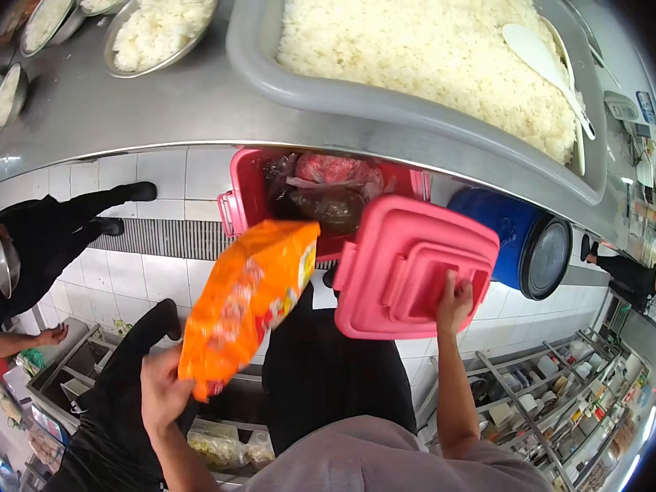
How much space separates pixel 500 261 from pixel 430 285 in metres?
0.52

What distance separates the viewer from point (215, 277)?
0.32m

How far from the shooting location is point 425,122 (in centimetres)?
15.8

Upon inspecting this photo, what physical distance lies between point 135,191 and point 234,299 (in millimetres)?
1155

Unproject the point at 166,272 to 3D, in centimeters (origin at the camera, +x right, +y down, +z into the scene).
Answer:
(-87.2, 13.7, 116.3)

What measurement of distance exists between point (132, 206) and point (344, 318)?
1240mm

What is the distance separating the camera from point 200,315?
25.9 cm

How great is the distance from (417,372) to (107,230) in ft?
7.23

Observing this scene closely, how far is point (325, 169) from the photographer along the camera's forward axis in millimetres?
694

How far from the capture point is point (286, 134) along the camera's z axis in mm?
261

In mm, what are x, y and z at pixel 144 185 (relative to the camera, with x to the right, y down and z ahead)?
(-917, -320, 1003)

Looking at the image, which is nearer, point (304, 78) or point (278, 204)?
point (304, 78)

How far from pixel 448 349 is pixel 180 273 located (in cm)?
126.1

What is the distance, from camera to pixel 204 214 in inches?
43.43

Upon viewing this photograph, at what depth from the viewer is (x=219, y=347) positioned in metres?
0.25

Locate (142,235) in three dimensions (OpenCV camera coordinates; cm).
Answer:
(-100.7, -6.9, 110.6)

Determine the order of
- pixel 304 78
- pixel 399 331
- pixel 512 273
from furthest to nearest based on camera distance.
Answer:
pixel 512 273 → pixel 399 331 → pixel 304 78

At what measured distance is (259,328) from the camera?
1.043 feet

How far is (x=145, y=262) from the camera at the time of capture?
1.15 m

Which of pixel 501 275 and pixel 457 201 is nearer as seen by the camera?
pixel 501 275

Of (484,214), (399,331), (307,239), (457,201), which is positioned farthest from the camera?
(457,201)

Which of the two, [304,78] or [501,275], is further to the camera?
[501,275]

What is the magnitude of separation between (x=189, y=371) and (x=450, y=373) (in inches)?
17.40
